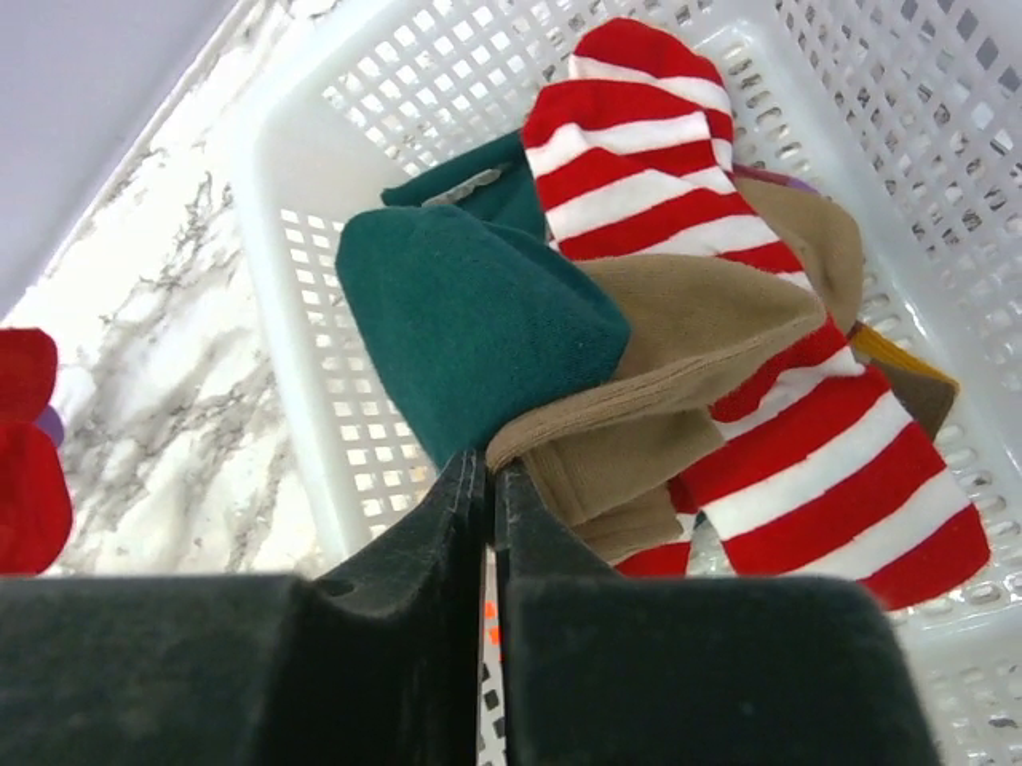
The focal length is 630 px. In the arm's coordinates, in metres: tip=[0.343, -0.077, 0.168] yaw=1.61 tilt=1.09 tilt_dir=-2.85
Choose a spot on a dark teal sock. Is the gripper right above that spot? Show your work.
Dark teal sock: pixel (484, 327)
Spot straight below the gripper: (652, 476)
Error right in the picture ≈ 0.001 m
Error up in the picture ≈ 0.033 m
Picture right, in the arm's axes = (cos(yaw), sin(yaw)) = (cos(1.61), sin(1.61)) = (-0.039, 0.999)
Picture up, in the arm's axes = (-sin(yaw), cos(yaw)) = (-0.999, -0.039)
Move = error right × picture right + error up × picture up = 0.001 × (-0.039, 0.999) + 0.033 × (-0.999, -0.039) = (-0.033, 0.000) m
Target = tip + move = (0.343, -0.077) + (-0.033, 0.000) = (0.310, -0.077) m
Distance to move = √((-0.033)² + 0.000²) = 0.033 m
Lined up (within 0.02 m)? 0.033 ≥ 0.02, so no
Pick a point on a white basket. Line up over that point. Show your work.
White basket: pixel (885, 102)
Spot straight below the gripper: (652, 476)
Error right in the picture ≈ 0.103 m
Error up in the picture ≈ 0.130 m
Picture right, in the arm's axes = (cos(yaw), sin(yaw)) = (cos(1.61), sin(1.61)) = (-0.039, 0.999)
Picture up, in the arm's axes = (-sin(yaw), cos(yaw)) = (-0.999, -0.039)
Move = error right × picture right + error up × picture up = 0.103 × (-0.039, 0.999) + 0.130 × (-0.999, -0.039) = (-0.134, 0.098) m
Target = tip + move = (0.343, -0.077) + (-0.134, 0.098) = (0.209, 0.021) m
Distance to move = √((-0.134)² + 0.098²) = 0.166 m
Lined up before moving (within 0.02 m)? 0.166 ≥ 0.02, so no
